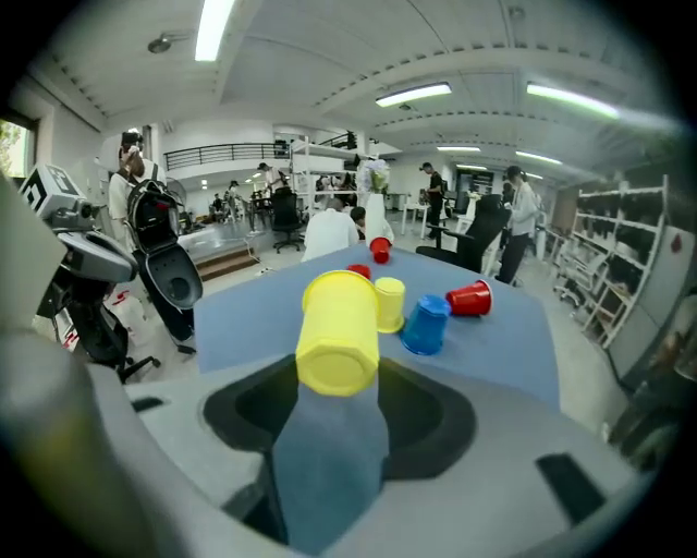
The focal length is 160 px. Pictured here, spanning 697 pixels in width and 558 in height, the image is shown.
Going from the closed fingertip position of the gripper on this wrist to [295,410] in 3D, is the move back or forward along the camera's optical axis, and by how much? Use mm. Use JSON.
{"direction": "forward", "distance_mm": 55}

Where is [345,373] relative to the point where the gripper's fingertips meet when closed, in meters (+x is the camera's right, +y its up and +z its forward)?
(0.011, 0.000, -0.022)

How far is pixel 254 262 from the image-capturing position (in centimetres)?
245.2

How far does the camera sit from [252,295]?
0.37m

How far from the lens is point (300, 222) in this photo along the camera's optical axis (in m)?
3.04

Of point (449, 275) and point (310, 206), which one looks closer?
point (449, 275)

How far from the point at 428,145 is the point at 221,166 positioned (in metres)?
7.50

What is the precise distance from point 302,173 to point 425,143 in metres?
4.43

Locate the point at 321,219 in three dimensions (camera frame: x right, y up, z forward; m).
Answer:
(-0.161, 0.545, 1.469)

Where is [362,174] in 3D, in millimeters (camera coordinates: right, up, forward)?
(80, 363, 518)

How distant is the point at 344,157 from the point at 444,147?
125.66 inches

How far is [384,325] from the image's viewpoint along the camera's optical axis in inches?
10.37

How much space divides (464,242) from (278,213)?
296.0 centimetres

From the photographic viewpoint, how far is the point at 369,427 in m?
0.14

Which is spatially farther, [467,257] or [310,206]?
[310,206]

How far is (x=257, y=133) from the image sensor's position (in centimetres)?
500.6

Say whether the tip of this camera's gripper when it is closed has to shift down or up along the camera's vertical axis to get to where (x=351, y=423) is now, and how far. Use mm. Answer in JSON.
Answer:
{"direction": "down", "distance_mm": 109}

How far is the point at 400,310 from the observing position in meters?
0.26

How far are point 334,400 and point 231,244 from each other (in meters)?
3.25

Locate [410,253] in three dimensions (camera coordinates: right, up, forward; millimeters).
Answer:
(271, 96, 597)

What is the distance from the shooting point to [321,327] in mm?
94

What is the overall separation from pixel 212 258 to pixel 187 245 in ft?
5.17

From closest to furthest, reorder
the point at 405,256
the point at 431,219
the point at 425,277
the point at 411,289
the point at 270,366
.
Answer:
the point at 270,366
the point at 411,289
the point at 425,277
the point at 405,256
the point at 431,219

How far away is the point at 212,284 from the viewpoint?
193.1 centimetres

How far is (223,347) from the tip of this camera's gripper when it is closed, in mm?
240

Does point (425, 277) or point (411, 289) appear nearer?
point (411, 289)

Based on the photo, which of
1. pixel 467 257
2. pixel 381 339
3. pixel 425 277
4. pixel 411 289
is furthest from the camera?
pixel 467 257
